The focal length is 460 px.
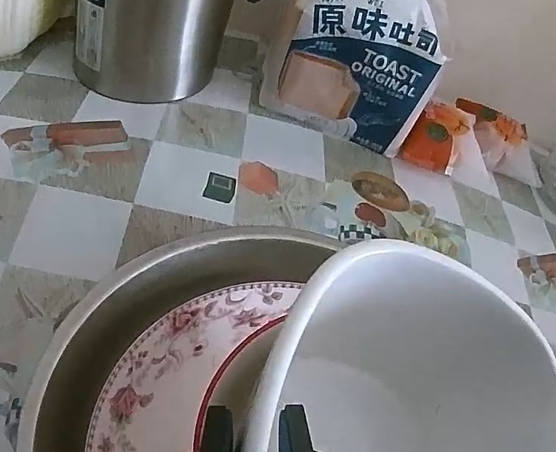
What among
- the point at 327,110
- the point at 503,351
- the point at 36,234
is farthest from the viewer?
the point at 327,110

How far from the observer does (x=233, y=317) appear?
21.6cm

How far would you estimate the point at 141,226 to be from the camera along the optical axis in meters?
0.28

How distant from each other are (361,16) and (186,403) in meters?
0.28

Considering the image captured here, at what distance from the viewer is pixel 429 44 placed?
0.31 metres

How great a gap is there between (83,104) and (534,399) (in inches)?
14.02

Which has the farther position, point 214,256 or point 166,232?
point 166,232

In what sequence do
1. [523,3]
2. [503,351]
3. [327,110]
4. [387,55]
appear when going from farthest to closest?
[523,3], [327,110], [387,55], [503,351]

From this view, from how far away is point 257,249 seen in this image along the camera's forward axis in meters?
0.23

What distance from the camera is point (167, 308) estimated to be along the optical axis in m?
0.20

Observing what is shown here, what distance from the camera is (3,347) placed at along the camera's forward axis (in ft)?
0.69

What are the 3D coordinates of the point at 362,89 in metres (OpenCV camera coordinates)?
(0.068, -0.111, 0.356)

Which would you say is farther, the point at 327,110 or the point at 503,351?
the point at 327,110

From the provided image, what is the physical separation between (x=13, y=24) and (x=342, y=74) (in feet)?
0.87

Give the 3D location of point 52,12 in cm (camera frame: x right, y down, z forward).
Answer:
(-18.9, -19.4, 33.7)

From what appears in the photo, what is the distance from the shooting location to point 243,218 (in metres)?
0.31

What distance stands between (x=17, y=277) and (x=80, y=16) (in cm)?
20.8

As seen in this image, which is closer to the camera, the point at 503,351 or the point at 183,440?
the point at 503,351

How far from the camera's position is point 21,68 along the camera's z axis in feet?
1.13

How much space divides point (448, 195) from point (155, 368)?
31.7cm

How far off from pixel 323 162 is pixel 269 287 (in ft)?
0.58

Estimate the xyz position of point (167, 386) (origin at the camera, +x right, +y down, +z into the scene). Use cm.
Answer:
(-4.9, 7.1, 19.4)

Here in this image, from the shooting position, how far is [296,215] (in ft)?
1.08
